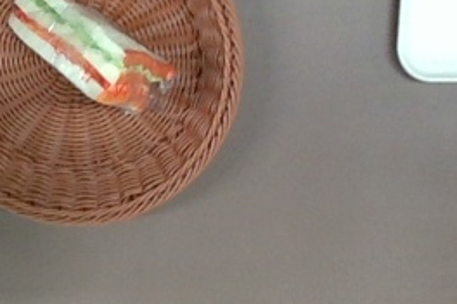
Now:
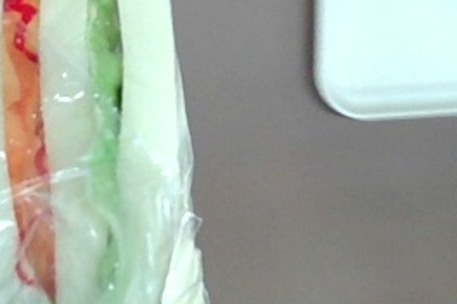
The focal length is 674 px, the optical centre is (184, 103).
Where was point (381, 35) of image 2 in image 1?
[444, 23]
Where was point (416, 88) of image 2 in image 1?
out of view
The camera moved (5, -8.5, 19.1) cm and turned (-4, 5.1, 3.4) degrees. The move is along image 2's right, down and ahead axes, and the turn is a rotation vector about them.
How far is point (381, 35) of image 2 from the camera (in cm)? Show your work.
In image 1: (444, 23)
Lens distortion: small
Without the rotation = (444, 23) rotated by (4, -5.1, -3.4) degrees = (373, -35)
Shift in y = -35 - 35 = -70 px
Pixels from centre = -35 - 103 = -138 px
Depth = (focal length * move down - pixels from centre * move ahead) / shift = (674 * (-8.5) - (-138) * 19.1) / (-70) = (-5729 - (-2635.8)) / (-70) = -3093.2 / (-70) = 44.2 cm
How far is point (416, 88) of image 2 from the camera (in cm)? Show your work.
In image 1: out of view, so can't triangulate
Depth: about 44.9 cm
